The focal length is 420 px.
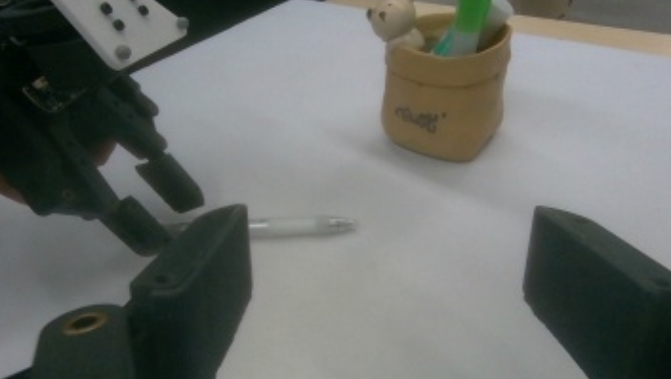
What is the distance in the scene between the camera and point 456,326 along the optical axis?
0.630 ft

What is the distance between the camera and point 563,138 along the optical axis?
0.283 meters

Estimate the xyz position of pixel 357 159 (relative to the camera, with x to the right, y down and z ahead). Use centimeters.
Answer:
(1.6, -2.2, 30.4)

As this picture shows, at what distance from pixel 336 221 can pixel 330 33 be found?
0.322 meters

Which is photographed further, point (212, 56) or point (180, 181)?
point (212, 56)

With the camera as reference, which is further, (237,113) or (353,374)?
(237,113)

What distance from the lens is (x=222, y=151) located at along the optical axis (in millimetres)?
342

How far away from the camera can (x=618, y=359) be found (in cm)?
6.9

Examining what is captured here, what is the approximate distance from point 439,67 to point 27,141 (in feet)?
0.683

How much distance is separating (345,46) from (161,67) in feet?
0.729

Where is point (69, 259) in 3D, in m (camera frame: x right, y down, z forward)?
(-0.173, 0.046, 0.274)

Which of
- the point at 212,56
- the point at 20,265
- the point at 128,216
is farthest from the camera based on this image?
the point at 212,56

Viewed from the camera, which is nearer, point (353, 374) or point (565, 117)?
point (353, 374)

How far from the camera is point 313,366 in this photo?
19.0 centimetres

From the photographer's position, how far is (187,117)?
0.396 m

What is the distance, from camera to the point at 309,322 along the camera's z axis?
8.17 inches

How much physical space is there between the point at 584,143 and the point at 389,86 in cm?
13.8

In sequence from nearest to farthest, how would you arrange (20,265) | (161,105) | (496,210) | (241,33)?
(496,210), (20,265), (161,105), (241,33)

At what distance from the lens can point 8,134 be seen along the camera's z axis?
0.590 ft

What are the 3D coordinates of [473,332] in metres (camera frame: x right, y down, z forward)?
(0.064, 0.066, 0.188)

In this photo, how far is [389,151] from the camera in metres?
0.305

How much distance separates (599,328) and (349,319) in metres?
0.144

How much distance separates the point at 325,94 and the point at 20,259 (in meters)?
0.265
